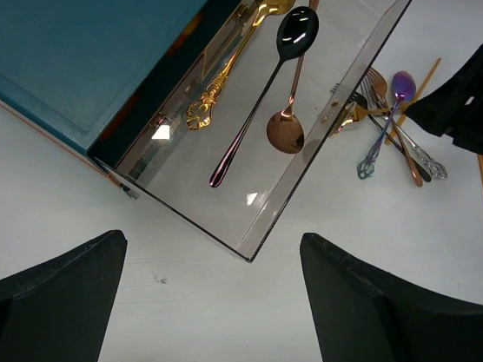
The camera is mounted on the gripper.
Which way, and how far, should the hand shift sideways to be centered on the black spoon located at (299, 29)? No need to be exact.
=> 8 cm to the right
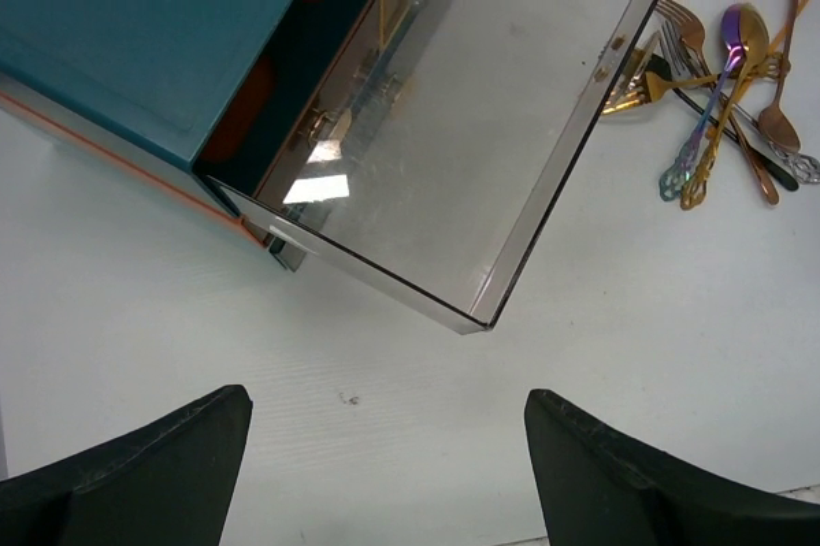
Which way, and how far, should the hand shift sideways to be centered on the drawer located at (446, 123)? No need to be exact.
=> 4 cm to the right
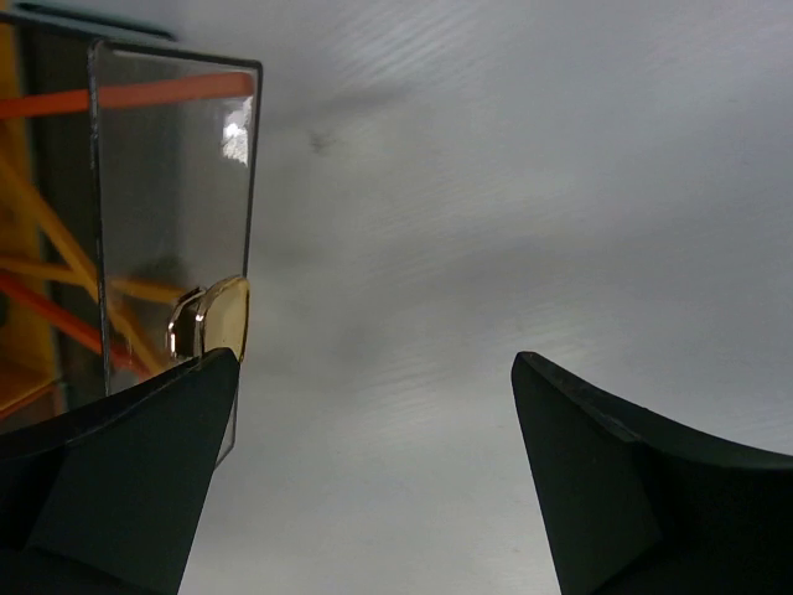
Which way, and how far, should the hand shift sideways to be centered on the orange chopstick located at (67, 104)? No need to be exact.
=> 11 cm to the left
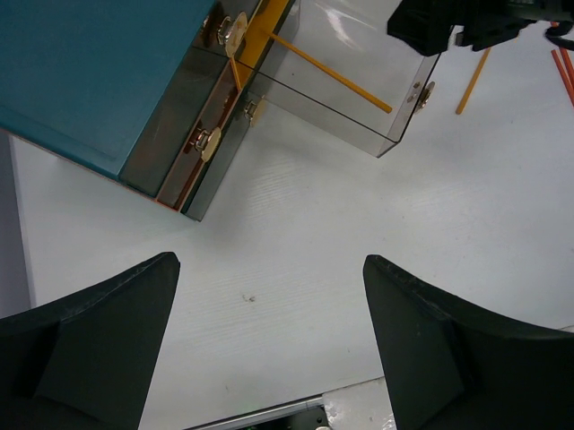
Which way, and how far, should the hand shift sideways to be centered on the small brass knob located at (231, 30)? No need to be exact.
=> 4 cm to the left
